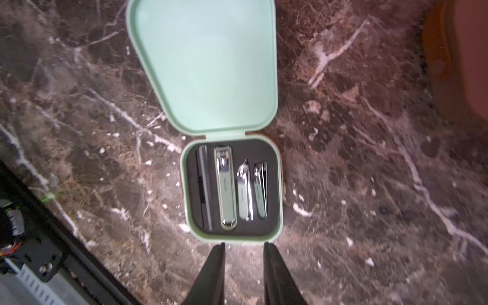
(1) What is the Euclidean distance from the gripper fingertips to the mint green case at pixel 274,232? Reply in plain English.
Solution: Distance from the claw tips to the mint green case at pixel 274,232 is estimated at 3.6 in.
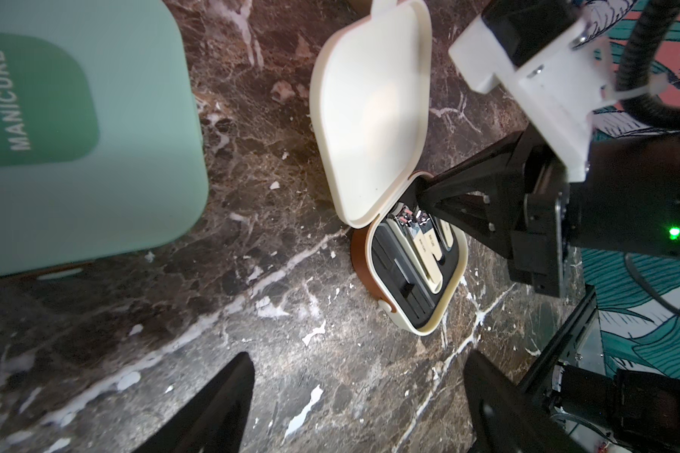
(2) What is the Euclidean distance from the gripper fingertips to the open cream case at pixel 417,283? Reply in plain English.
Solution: Distance from the claw tips to the open cream case at pixel 417,283 is estimated at 4.9 in.
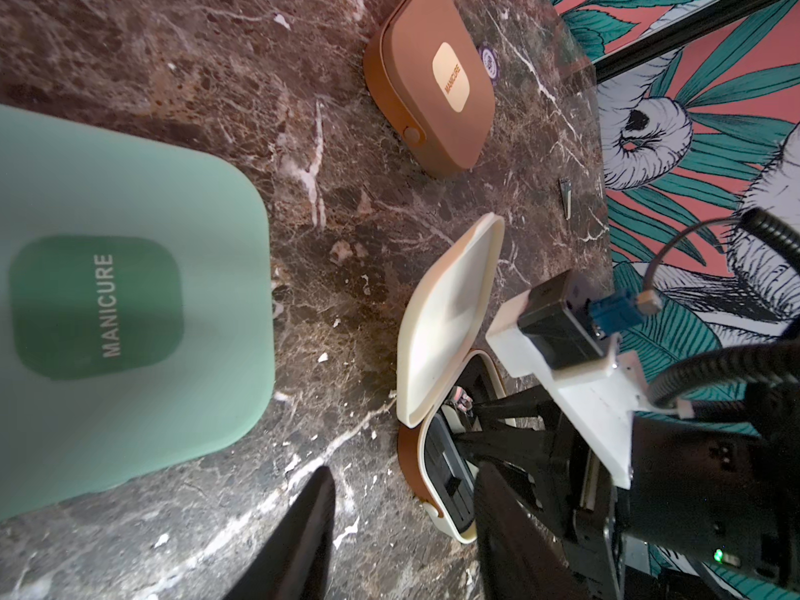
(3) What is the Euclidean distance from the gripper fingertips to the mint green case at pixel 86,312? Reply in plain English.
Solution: Distance from the claw tips to the mint green case at pixel 86,312 is estimated at 4.2 in.
